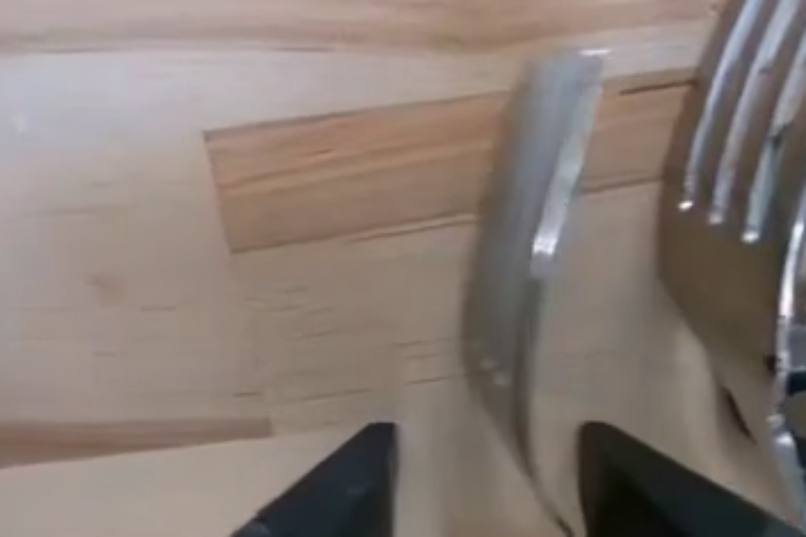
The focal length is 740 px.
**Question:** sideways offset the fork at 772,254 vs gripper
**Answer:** Right by 32 mm.

